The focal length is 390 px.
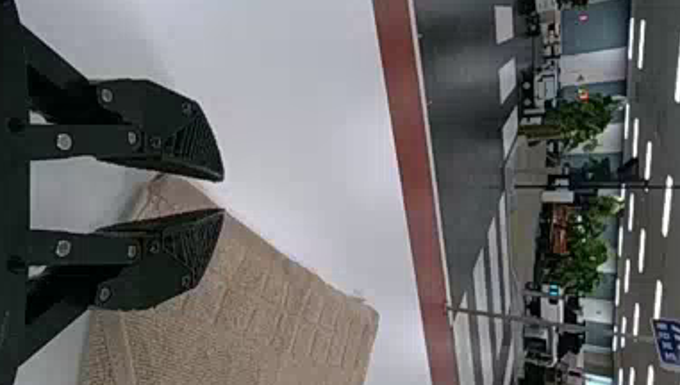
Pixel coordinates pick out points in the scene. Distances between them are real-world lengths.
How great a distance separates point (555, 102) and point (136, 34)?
1009.2 cm

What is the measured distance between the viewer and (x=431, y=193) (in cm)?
324.8

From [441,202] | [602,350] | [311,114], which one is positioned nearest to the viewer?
[311,114]

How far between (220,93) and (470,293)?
14.881 ft

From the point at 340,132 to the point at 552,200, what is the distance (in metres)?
13.585

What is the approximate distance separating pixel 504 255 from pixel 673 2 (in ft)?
19.751

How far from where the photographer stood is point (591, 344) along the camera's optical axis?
32.254 feet

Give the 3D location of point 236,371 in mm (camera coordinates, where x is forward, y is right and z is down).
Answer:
(278, -74, 129)

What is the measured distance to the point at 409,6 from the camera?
2.812m

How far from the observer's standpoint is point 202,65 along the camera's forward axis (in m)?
0.272

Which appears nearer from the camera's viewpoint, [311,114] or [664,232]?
[311,114]

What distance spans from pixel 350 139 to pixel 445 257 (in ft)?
11.128

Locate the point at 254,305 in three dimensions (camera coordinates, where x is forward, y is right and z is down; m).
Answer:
(0.288, -0.063, 0.084)

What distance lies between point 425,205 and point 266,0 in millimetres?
2936

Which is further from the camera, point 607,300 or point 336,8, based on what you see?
point 607,300

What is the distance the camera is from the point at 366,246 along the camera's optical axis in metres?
0.452

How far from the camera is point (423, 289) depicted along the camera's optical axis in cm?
311.0

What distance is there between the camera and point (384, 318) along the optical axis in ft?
1.605

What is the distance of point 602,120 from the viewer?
8.024 meters

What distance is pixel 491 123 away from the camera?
5476 millimetres

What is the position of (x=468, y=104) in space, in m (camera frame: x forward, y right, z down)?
(4.339, 1.461, -1.005)

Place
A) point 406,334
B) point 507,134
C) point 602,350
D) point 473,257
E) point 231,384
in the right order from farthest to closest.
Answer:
point 602,350, point 507,134, point 473,257, point 406,334, point 231,384
